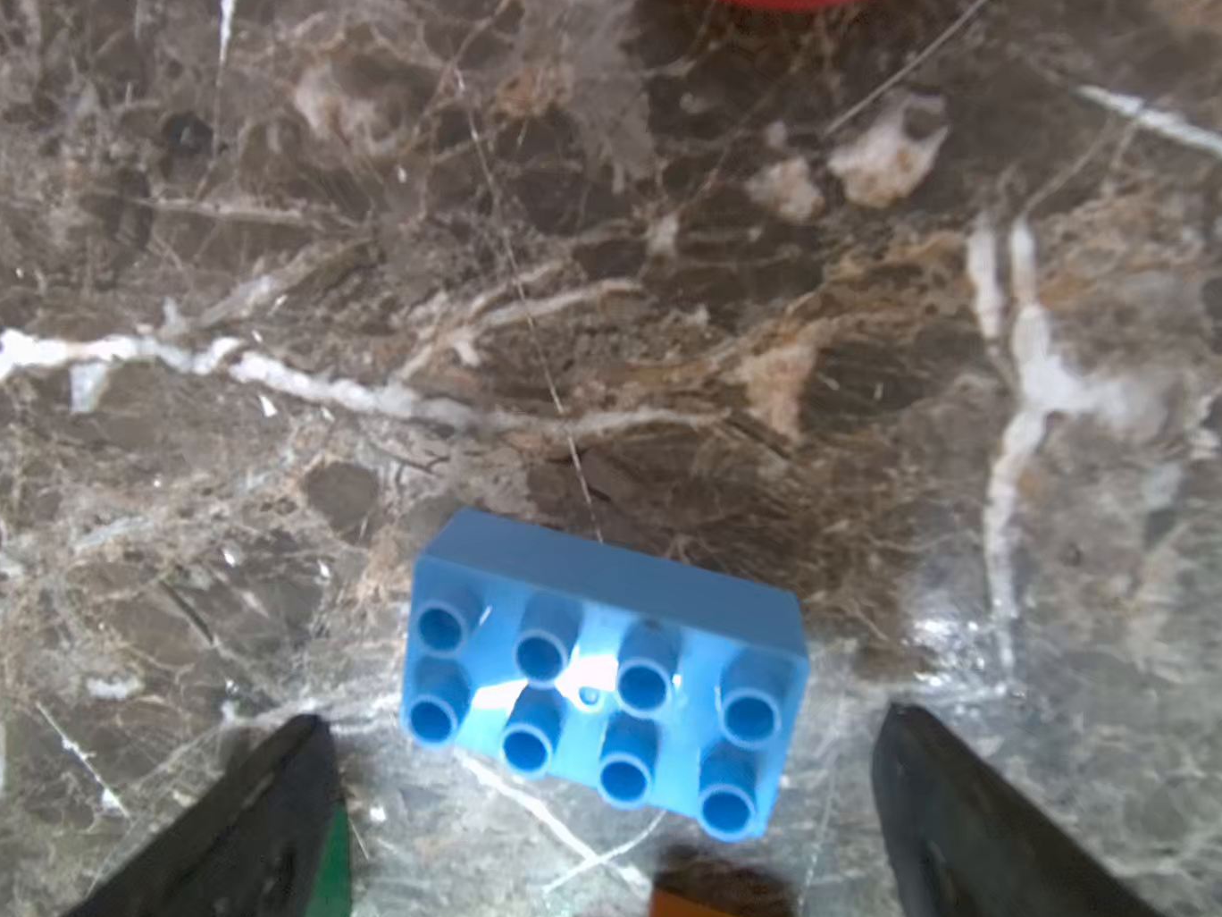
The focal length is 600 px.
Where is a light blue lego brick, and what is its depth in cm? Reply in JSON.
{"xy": [607, 666], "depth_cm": 9.4}
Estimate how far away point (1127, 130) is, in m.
0.085
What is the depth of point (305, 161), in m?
0.106
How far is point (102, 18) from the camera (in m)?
0.107
